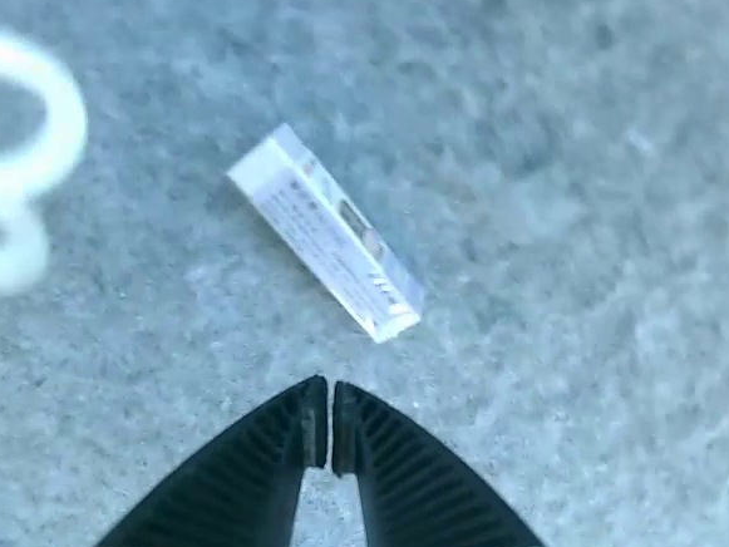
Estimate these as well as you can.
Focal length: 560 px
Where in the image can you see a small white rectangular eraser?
(x=329, y=249)
